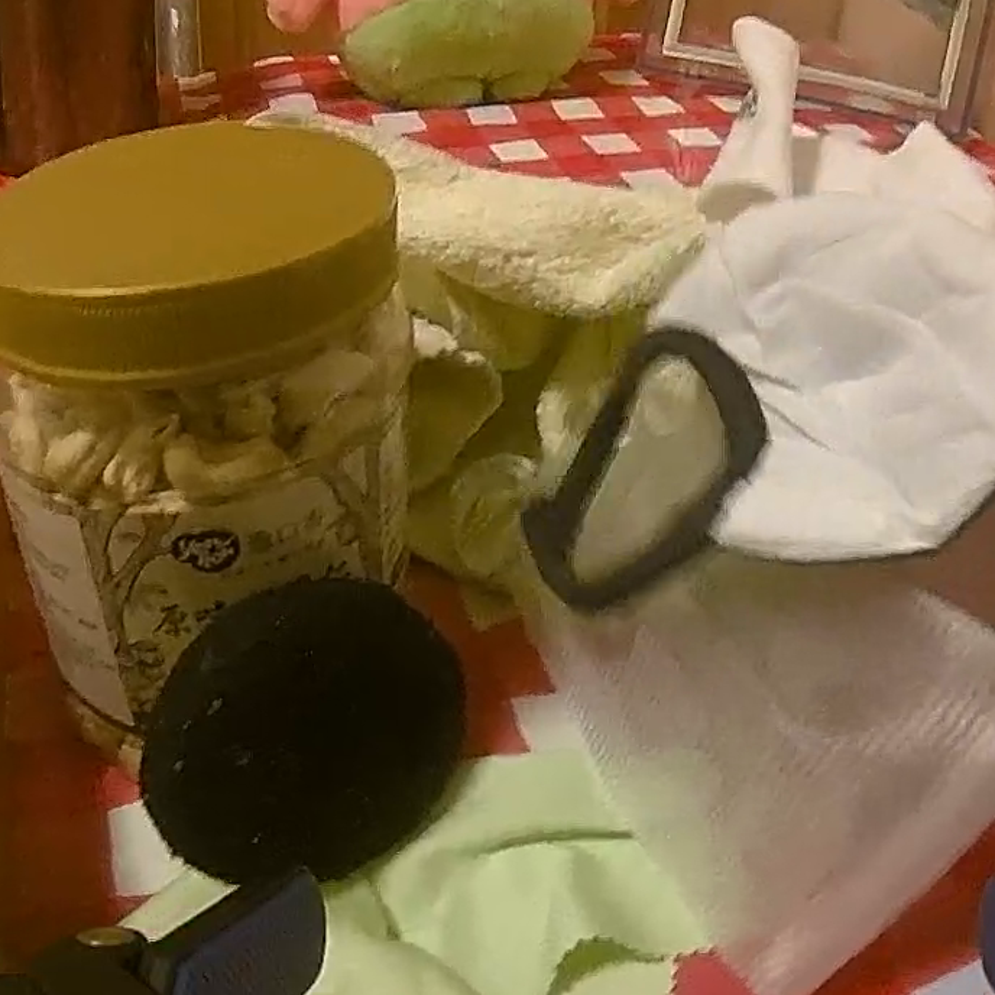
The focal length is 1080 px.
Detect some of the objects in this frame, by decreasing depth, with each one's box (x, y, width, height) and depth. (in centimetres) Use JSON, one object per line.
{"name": "light green cloth", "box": [252, 111, 454, 475], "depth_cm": 28.7}
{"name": "black round sponge", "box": [140, 578, 326, 307], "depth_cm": 21.0}

